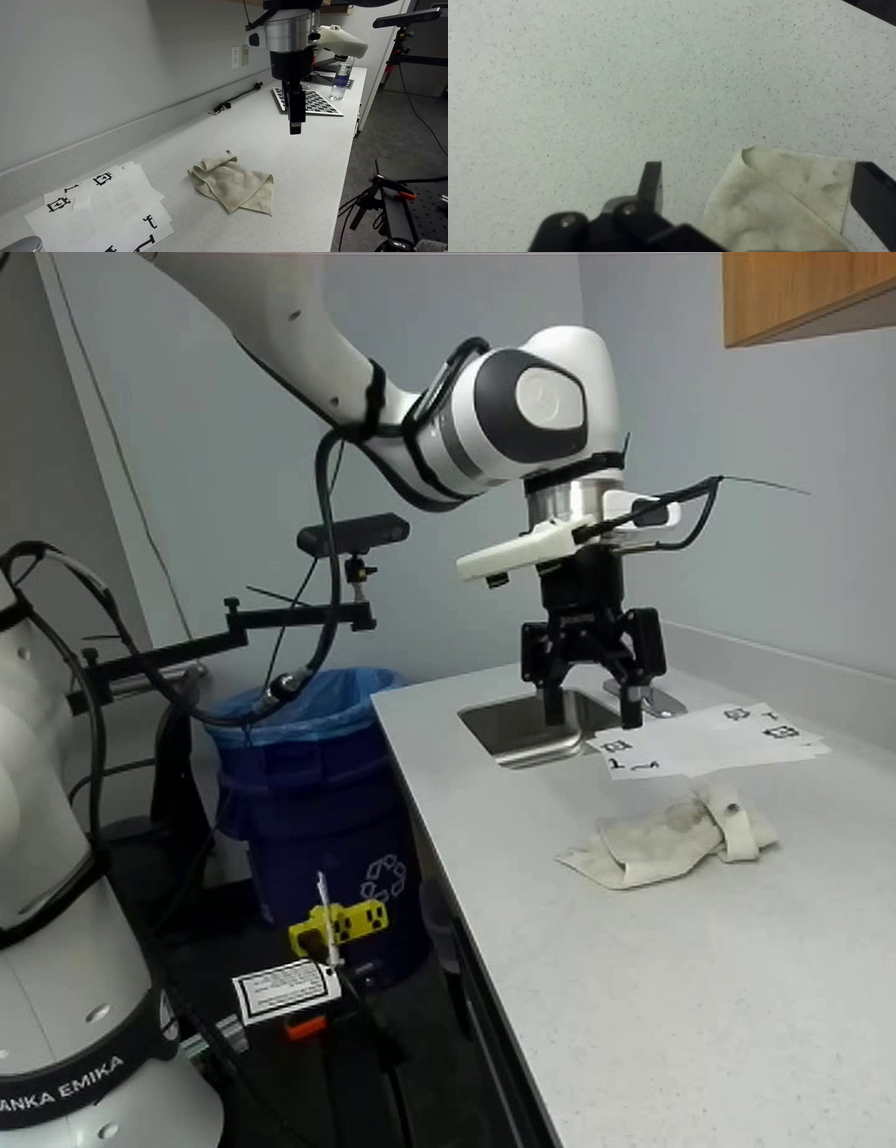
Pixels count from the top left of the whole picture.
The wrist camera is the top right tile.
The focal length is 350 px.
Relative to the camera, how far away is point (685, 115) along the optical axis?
14.11 inches

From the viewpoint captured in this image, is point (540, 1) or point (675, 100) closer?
point (675, 100)

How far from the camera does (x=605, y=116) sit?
1.229 ft

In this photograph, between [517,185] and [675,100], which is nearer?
[675,100]

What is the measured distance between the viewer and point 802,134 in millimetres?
338

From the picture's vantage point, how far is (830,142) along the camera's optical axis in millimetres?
334

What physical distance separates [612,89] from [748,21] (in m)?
0.154

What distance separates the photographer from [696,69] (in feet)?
1.159

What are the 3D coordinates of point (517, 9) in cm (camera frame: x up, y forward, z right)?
(12.7, 39.2, -16.8)

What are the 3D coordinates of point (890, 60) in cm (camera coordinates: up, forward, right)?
(6.0, 31.5, 19.9)

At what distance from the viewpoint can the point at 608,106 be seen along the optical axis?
37.4 centimetres

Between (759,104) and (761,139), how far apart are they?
3.4cm

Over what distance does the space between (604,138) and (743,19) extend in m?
0.186

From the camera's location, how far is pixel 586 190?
1.276ft

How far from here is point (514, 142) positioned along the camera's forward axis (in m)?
0.401

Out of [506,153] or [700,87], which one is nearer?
[700,87]

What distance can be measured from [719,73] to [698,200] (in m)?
0.132
